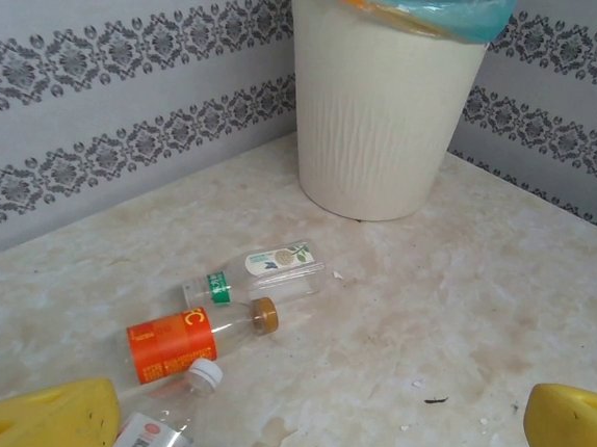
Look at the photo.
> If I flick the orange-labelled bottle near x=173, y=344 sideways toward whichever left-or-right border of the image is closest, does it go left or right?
left
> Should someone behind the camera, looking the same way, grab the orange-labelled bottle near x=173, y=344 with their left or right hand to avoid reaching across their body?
left
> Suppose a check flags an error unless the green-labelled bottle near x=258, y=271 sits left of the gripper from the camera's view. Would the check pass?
yes
